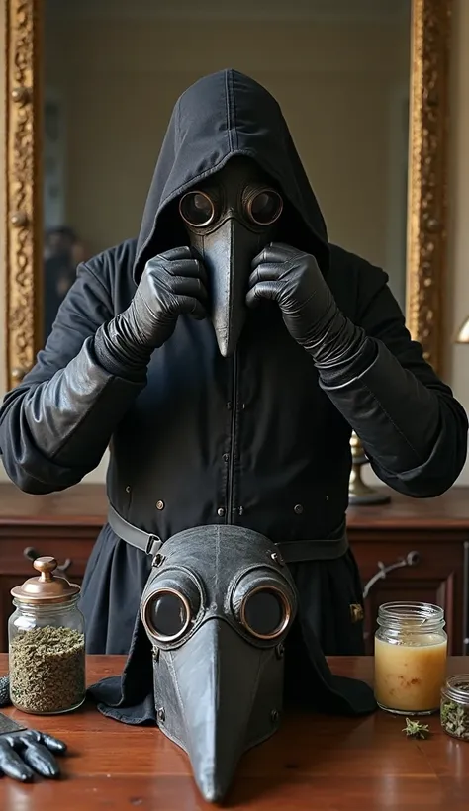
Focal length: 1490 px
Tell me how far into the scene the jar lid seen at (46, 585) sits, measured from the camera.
172 centimetres
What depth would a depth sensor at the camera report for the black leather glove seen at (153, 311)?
181 centimetres
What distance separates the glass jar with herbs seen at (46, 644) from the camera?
173 centimetres
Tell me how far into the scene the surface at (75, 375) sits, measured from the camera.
190 centimetres
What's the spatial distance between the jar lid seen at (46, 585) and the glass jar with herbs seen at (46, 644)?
7 centimetres
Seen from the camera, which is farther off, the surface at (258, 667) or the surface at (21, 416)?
the surface at (21, 416)
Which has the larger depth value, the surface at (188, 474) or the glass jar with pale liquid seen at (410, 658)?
the surface at (188, 474)
